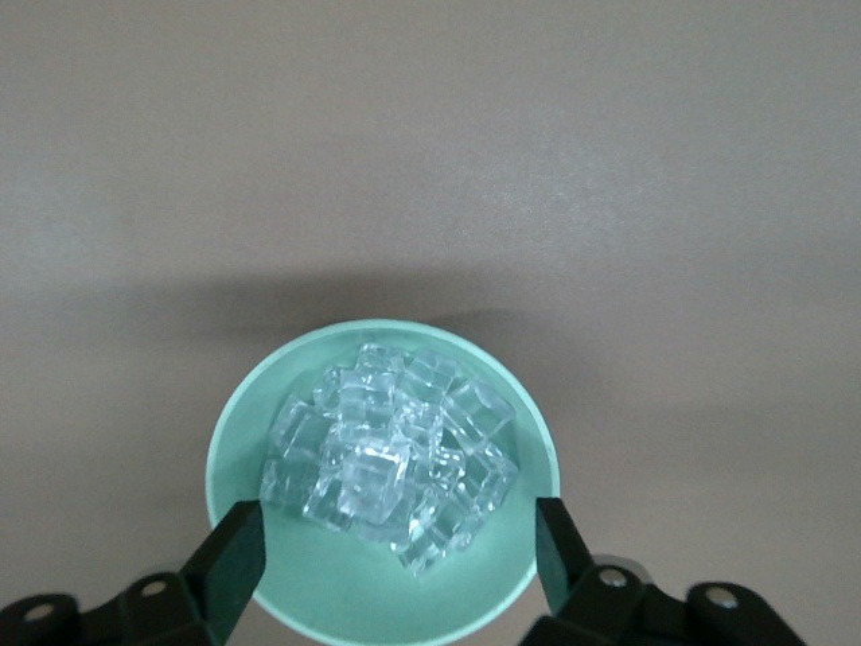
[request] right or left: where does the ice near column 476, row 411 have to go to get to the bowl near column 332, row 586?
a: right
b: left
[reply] b
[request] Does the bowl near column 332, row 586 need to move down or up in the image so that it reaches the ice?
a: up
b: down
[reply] a
